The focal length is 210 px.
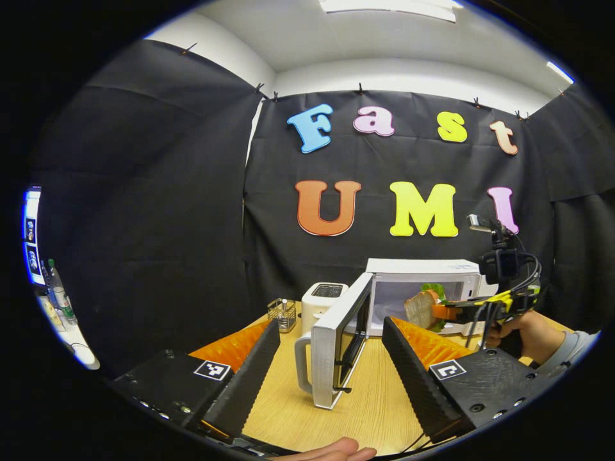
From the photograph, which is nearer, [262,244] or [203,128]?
[203,128]

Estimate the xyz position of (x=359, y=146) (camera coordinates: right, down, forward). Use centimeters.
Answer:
(25.3, -48.7, 94.0)

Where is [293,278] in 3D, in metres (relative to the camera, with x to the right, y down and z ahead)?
(-0.070, 0.259, 0.961)

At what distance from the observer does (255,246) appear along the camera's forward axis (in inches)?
39.80

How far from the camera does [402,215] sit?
857mm

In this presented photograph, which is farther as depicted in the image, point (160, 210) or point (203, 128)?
point (203, 128)

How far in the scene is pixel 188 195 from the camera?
71.8cm

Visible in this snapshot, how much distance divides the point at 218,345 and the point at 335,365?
0.199m

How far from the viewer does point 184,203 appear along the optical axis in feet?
2.306

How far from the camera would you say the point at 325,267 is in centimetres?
92.5

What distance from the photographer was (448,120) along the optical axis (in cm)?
78.5

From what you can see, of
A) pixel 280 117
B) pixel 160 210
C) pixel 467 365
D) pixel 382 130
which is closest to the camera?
pixel 467 365

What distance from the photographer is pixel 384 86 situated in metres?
0.917

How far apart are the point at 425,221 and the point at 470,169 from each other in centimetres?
43.2

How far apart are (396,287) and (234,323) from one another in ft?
2.640

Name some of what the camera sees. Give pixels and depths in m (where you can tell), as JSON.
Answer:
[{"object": "pale wooden bench", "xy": [370, 397]}, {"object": "white handle", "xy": [303, 362], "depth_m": 0.254}]

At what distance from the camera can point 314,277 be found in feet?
3.059

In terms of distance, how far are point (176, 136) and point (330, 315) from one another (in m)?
0.874
